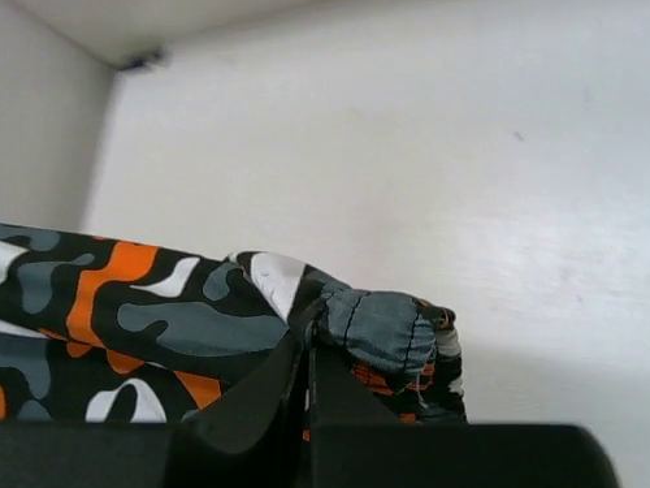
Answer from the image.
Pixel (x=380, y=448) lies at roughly 3.2 centimetres from the camera.
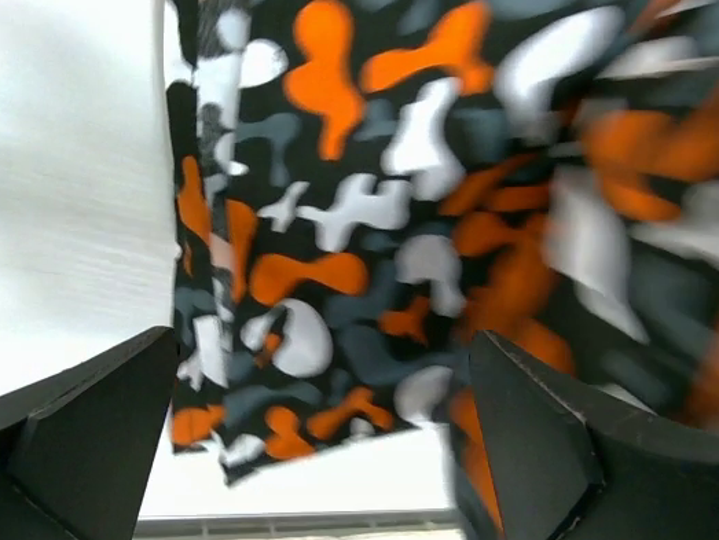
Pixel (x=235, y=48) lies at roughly 17.7 centimetres from the camera.
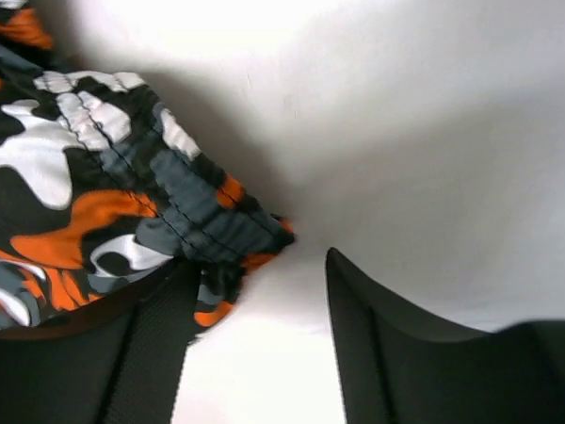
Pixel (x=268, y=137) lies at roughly 13.3 centimetres from the camera.
